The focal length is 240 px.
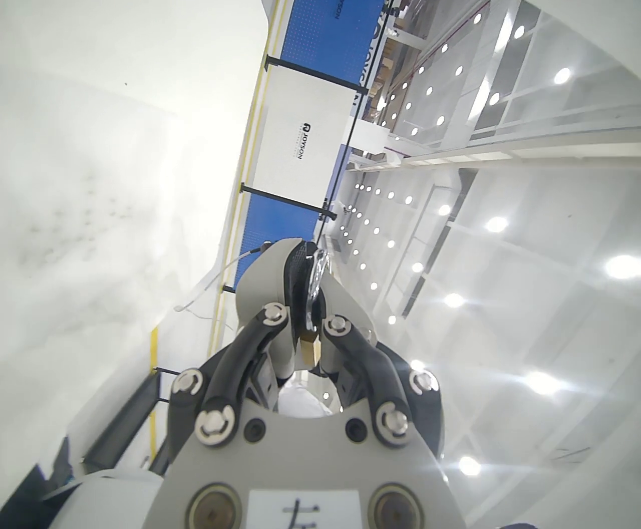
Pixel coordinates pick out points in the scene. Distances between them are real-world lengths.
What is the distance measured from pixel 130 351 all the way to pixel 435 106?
6462 millimetres

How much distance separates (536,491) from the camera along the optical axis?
2.443 m

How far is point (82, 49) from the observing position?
0.146 meters

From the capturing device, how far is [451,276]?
4206 millimetres

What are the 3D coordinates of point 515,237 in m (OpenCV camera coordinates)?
(2.841, -0.388, 3.217)

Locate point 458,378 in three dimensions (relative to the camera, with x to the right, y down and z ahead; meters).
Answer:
(2.375, 1.822, 3.745)

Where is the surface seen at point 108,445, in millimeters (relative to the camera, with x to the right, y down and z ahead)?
(-1414, 1260, 1538)

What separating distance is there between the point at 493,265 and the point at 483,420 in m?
2.243

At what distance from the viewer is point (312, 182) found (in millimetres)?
3046

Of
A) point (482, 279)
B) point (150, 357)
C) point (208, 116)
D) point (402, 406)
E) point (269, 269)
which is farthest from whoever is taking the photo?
point (482, 279)

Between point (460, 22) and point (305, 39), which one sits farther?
point (460, 22)

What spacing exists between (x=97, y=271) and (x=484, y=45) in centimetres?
595.9

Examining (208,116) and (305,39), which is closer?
(208,116)

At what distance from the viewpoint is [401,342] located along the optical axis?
5176 millimetres

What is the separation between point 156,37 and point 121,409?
2.469 m

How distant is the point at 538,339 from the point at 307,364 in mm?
3937

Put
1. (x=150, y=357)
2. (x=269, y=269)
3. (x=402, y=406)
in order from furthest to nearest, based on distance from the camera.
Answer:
(x=150, y=357)
(x=269, y=269)
(x=402, y=406)

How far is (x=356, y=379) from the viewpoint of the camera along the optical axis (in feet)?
0.253

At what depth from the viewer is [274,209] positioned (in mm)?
3238

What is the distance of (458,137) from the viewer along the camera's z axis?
416.8 centimetres

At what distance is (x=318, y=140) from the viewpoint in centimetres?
285.6

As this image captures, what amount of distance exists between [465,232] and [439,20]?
14.895 feet

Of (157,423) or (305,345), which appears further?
(157,423)
